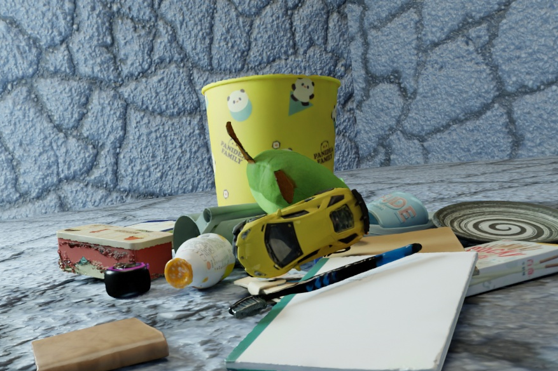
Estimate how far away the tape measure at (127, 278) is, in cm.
72.5
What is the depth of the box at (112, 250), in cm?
83.8
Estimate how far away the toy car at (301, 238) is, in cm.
62.3
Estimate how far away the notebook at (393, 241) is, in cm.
62.4
